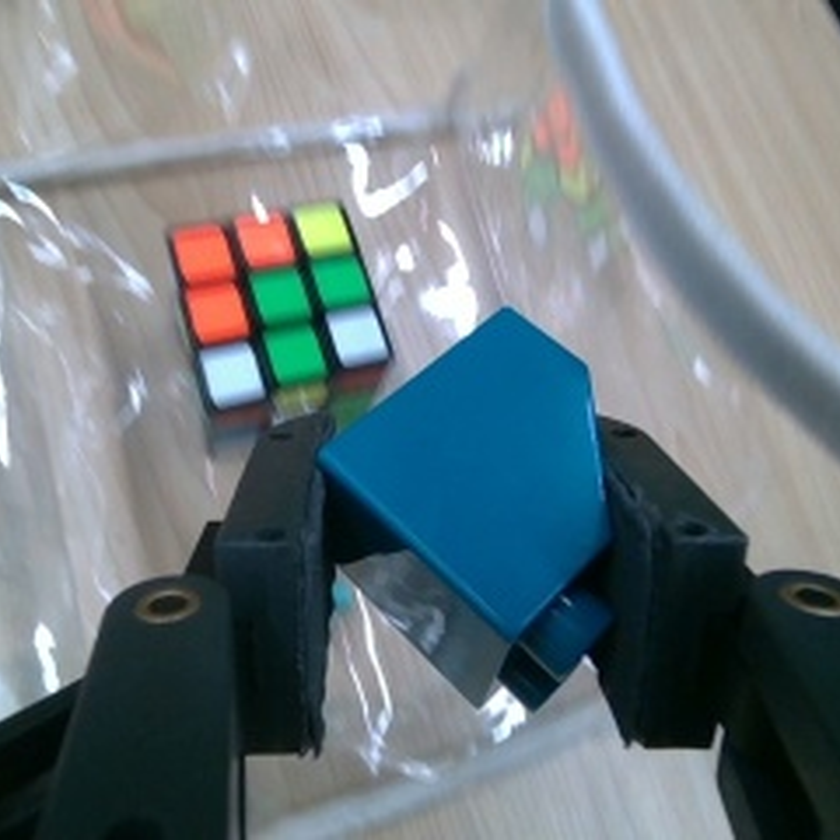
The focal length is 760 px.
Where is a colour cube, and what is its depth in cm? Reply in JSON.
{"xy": [285, 323], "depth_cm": 21.6}
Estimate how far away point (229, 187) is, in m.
0.29
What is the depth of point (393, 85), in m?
0.33
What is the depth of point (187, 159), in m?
0.29
